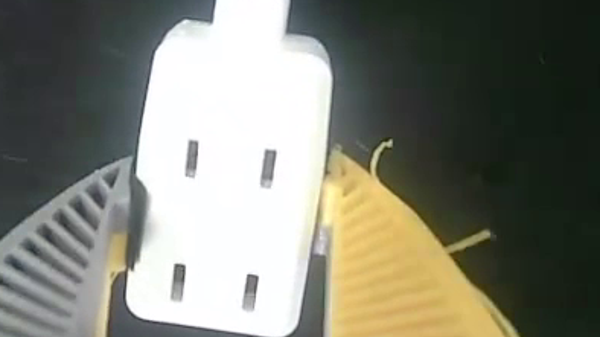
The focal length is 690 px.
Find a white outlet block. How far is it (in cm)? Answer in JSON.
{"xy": [232, 156], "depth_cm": 12.0}
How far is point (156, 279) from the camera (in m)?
0.125
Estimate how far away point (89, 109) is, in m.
0.170
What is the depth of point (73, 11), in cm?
15.8
